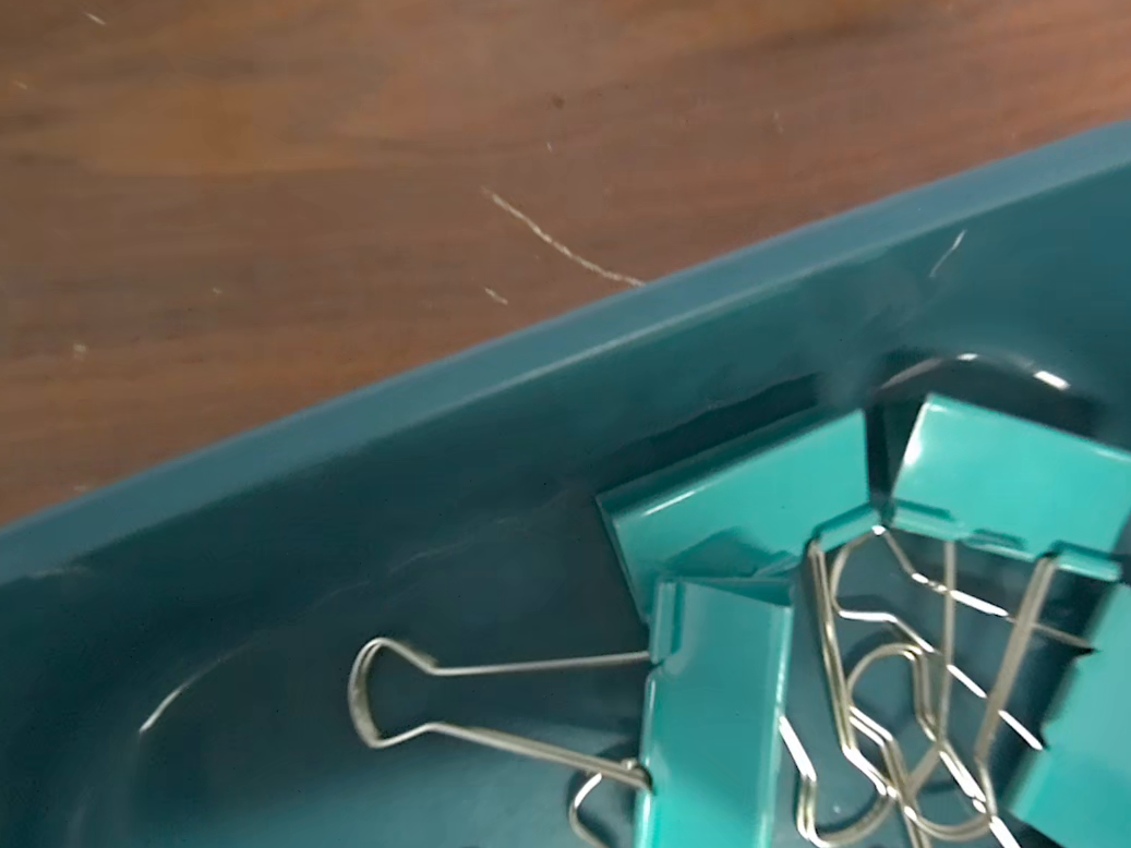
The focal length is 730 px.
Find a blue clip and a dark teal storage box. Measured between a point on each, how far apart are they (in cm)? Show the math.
Blue clip: at (1010, 487), depth ≈ 14.6 cm
Dark teal storage box: at (28, 810), depth ≈ 11.2 cm
Offset in the image plane ≈ 17.1 cm
Depth offset = 14.6 - 11.2 = 3.4 cm
Straight-line distance = √(offset in the image plane² + depth offset²) = √(17.1² + 3.4²) = 17.4 cm
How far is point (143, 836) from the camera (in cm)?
12.5
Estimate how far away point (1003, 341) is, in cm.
15.9
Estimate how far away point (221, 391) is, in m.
0.14
